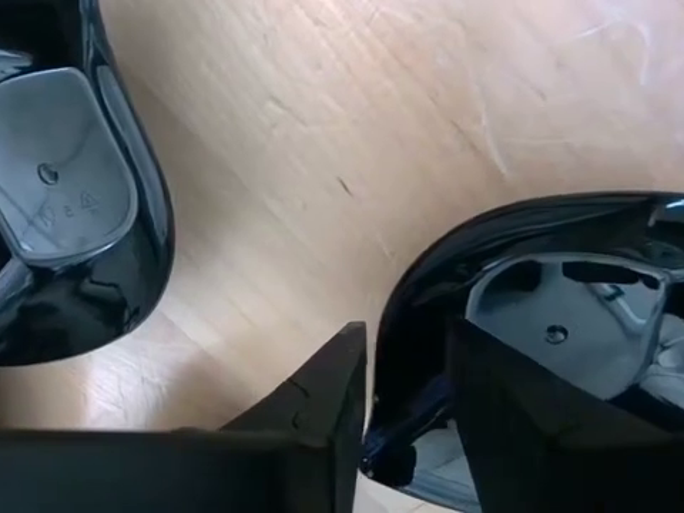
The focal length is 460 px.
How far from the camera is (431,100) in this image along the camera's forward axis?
0.10 metres

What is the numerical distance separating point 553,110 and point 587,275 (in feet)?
0.11

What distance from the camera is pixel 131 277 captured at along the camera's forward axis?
0.346 feet

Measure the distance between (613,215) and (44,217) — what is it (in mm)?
115

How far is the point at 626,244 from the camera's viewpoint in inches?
3.35

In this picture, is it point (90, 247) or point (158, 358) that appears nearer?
point (90, 247)

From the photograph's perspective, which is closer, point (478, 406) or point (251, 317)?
point (478, 406)

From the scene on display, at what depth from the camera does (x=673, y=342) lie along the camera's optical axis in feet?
0.29

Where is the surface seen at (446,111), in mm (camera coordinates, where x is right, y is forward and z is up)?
(22, 97, 31)

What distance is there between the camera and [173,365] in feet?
0.46

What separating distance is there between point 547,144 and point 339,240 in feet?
0.17

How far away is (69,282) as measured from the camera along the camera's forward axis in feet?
0.34

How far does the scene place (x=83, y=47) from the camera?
8.8 centimetres

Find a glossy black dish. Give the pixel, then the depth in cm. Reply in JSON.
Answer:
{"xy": [613, 321], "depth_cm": 8.9}

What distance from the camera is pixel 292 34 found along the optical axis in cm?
9.8

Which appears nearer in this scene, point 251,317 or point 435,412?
point 435,412

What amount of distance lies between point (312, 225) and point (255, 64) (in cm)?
3.8

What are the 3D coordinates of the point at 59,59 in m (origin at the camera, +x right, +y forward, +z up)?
(-0.053, 0.088, 0.037)
